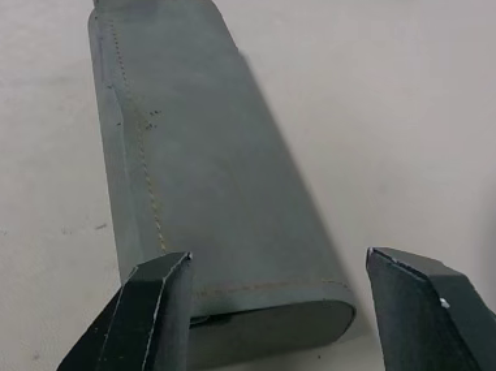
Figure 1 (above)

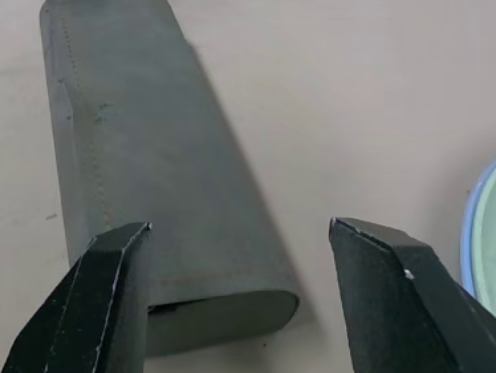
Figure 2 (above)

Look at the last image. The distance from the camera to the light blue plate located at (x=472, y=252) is 15.5 cm.
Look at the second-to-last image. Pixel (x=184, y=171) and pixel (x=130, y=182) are 1.6 cm apart.
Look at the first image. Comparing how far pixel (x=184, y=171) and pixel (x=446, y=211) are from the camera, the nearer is pixel (x=184, y=171).
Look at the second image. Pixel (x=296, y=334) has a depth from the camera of 16.1 cm.
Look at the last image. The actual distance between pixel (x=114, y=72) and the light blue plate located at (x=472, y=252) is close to 12.9 cm.
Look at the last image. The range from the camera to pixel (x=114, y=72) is 18.5 cm.
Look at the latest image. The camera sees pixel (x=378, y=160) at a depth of 21.7 cm.
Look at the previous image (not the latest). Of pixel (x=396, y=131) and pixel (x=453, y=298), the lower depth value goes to pixel (x=453, y=298).
